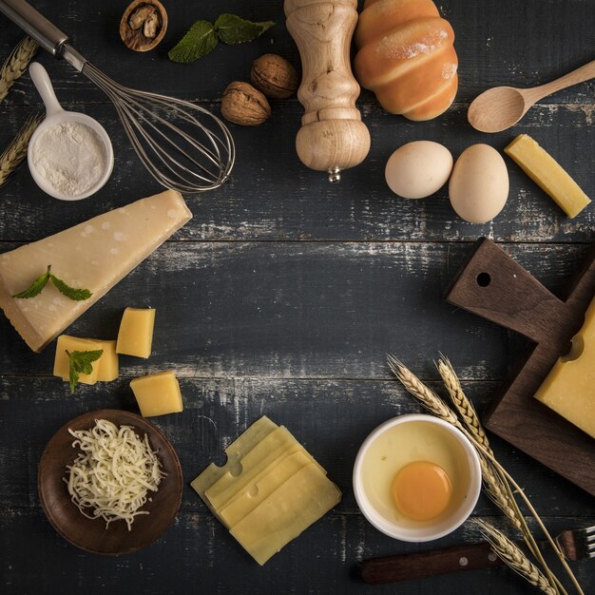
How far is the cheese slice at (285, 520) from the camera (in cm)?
79.1
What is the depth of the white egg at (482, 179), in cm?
74.8
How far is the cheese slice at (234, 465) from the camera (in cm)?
80.2
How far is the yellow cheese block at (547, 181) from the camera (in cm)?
77.6
